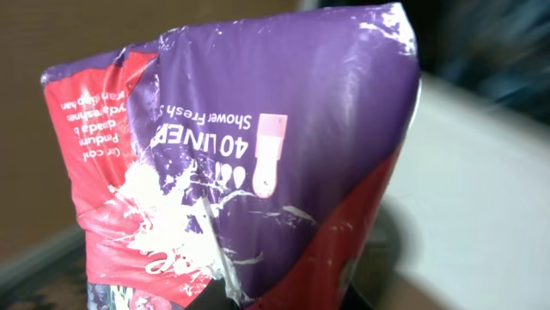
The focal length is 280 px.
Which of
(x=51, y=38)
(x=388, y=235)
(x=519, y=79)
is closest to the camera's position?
(x=51, y=38)

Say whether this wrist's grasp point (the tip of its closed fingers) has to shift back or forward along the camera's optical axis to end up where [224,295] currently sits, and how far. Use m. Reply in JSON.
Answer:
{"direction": "back", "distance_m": 0.035}

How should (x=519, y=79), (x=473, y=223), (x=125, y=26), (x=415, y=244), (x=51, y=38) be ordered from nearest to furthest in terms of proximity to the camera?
(x=51, y=38), (x=125, y=26), (x=519, y=79), (x=473, y=223), (x=415, y=244)

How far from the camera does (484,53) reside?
450mm

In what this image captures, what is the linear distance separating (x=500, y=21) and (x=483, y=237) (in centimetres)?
35.5

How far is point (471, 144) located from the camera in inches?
17.78

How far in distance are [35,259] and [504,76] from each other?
66.5cm

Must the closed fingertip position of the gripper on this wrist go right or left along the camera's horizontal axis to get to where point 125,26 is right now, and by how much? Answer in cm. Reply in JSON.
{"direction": "left", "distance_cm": 18.8}

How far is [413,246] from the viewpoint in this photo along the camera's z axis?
23.00 inches

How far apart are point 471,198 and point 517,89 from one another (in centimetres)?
18.9

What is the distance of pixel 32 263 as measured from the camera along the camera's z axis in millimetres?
268

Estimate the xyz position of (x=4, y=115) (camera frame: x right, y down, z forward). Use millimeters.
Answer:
(-293, -43, 298)

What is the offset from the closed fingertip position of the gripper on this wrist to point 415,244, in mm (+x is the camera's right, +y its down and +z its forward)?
(292, 154, 488)

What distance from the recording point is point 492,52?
444mm

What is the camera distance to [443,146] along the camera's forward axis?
1.588ft

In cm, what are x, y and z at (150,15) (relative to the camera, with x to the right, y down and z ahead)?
(-16.5, -18.2, 36.2)

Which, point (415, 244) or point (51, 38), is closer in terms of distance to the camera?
point (51, 38)

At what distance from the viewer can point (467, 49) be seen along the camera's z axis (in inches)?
18.24

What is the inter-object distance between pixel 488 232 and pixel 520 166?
0.132 metres

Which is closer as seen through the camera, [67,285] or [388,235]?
[67,285]

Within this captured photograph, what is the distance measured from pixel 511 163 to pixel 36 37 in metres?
0.640

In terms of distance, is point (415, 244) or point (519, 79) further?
point (415, 244)

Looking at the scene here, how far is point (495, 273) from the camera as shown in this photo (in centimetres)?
49.3

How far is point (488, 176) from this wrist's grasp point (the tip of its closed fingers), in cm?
49.4

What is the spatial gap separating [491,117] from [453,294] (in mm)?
369

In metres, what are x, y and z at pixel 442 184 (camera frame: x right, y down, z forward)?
(0.301, 0.053, 0.506)

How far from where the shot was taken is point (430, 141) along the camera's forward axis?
0.495 metres
